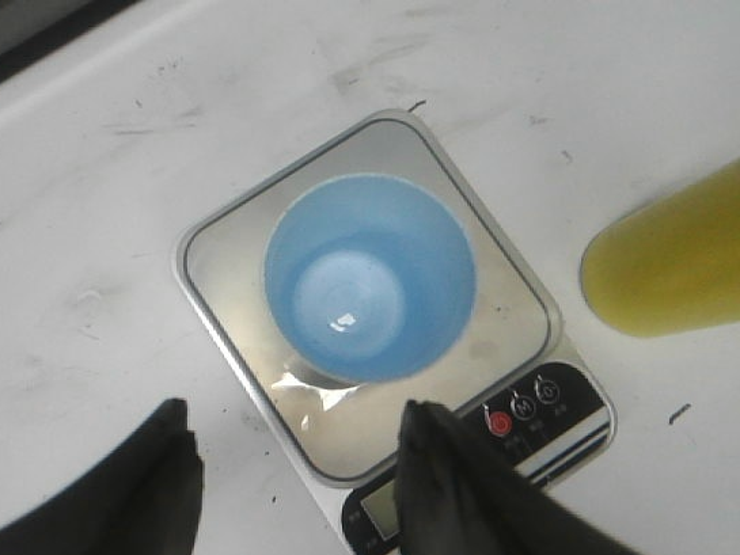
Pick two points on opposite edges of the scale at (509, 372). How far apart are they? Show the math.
Actual size ≈ 14.2 cm
Edge pixels: (269, 422), (522, 259)
Size in the image = √((522 - 269)² + (422 - 259)²) = 301 px
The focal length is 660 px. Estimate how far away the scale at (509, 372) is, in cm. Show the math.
Depth = focal length × actual size / size in the image = 660 × 14.2 / 301 = 31.1 cm
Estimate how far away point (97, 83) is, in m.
0.365
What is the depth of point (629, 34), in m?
0.381
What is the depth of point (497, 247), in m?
0.319
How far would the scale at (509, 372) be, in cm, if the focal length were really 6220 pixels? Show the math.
Depth = focal length × actual size / size in the image = 6220 × 14.2 / 301 = 293.4 cm
